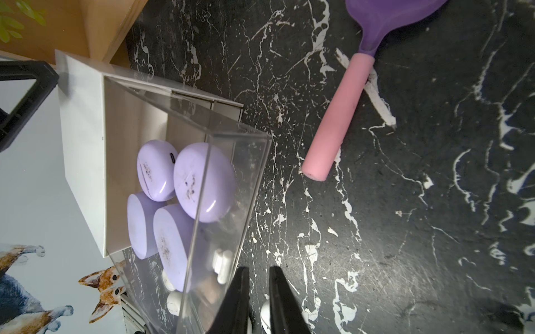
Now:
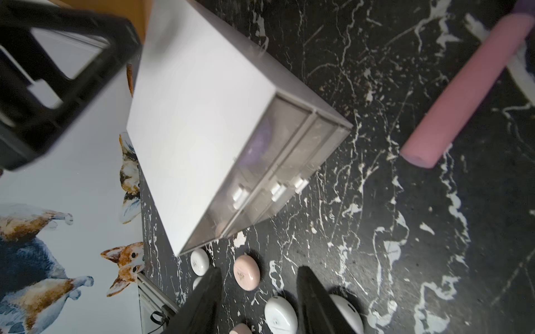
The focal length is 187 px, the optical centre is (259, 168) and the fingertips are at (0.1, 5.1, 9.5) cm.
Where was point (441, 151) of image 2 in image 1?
[329, 166]
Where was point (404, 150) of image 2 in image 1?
[303, 167]
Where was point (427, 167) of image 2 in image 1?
[320, 180]
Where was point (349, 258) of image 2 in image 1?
[283, 263]
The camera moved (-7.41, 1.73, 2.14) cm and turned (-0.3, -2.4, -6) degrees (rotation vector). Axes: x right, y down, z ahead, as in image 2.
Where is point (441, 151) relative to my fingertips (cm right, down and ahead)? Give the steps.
Match in image 1: (329, 166)
Lens distortion: small
Without the rotation = (329, 166) rotated by (0.3, 2.4, 6) degrees = (338, 173)
Shift in x = 338 - 441 = -103 px
Pixels from centre = 338 - 259 = 79 px
Depth = (focal length * move right - pixels from centre * move ahead) / shift = (187 * (-7.41) - 79 * 2.14) / (-103) = (-1385.67 - 169.06) / (-103) = -1554.73 / (-103) = 15.1 cm
Right of the camera = (x - centre x) * depth / focal length = (441 - 259) * 15.1 / 187 = 14.7 cm
Down from the camera = (y - centre y) * depth / focal length = (151 - 168) * 15.1 / 187 = -1.4 cm
Offset = (right, down, depth) - fingertips = (14.7, -1.4, 15.1) - (0.1, 5.1, 9.5) = (14.6, -6.5, 5.6) cm
Between the fingers? no
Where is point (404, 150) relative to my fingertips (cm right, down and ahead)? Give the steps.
Match in image 1: (303, 167)
Lens distortion: small
Without the rotation = (303, 167) rotated by (0.3, 2.4, 6) degrees = (311, 171)
Shift in x = 311 - 404 = -93 px
Pixels from centre = 311 - 259 = 52 px
Depth = (focal length * move right - pixels from centre * move ahead) / shift = (187 * (-7.41) - 52 * 2.14) / (-93) = (-1385.67 - 111.28) / (-93) = -1496.95 / (-93) = 16.1 cm
Right of the camera = (x - centre x) * depth / focal length = (404 - 259) * 16.1 / 187 = 12.5 cm
Down from the camera = (y - centre y) * depth / focal length = (150 - 168) * 16.1 / 187 = -1.5 cm
Offset = (right, down, depth) - fingertips = (12.5, -1.5, 16.1) - (0.1, 5.1, 9.5) = (12.4, -6.6, 6.6) cm
Between the fingers? no
